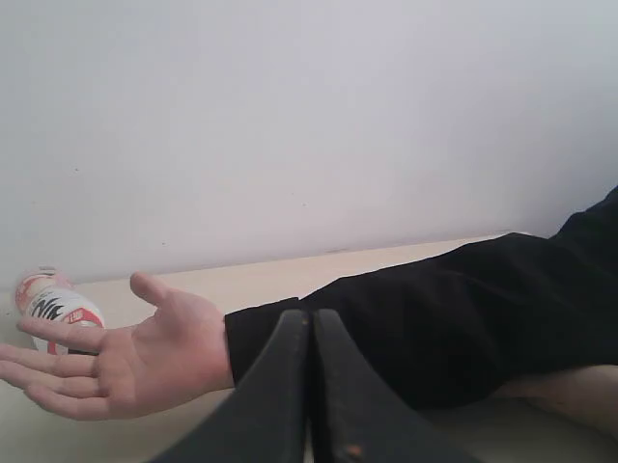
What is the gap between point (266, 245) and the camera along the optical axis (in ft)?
2.337

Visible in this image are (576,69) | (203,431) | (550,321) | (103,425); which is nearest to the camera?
(203,431)

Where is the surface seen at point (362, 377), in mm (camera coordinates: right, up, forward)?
(10, -29, 85)

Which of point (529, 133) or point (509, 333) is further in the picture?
point (529, 133)

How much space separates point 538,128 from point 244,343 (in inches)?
22.74

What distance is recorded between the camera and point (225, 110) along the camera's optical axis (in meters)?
0.629

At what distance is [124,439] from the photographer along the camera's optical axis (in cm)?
38.8

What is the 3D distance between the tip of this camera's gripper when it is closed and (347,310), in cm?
20.4

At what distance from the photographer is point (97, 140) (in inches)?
24.45

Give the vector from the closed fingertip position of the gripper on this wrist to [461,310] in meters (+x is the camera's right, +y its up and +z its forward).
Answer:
(0.098, -0.030, 0.191)

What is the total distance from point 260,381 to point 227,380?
257 mm

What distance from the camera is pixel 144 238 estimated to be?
2.235ft

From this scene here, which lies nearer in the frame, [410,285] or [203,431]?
[203,431]

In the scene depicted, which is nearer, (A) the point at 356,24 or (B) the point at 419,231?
(A) the point at 356,24

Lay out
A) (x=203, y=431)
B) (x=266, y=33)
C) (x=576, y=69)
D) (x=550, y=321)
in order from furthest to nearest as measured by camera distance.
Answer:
(x=576, y=69)
(x=266, y=33)
(x=550, y=321)
(x=203, y=431)

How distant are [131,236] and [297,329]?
626mm

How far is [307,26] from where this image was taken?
60.1cm

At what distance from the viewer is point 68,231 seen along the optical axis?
2.173 ft

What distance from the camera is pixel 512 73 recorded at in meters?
0.662

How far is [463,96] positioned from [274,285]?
0.366m

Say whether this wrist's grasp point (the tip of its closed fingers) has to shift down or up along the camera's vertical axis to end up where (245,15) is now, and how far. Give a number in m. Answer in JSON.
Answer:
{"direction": "up", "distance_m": 0.275}

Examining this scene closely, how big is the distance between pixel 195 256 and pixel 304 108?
0.268 metres

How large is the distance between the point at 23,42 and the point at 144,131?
0.164 m

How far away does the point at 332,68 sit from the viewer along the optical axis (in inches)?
24.63

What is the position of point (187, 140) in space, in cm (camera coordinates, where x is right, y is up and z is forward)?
(-16.0, 9.7, 63.7)

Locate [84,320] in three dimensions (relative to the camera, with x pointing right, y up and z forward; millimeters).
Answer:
(-222, -108, 477)

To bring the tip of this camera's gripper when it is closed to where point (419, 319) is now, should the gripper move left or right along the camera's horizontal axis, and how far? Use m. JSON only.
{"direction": "right", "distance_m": 0.072}
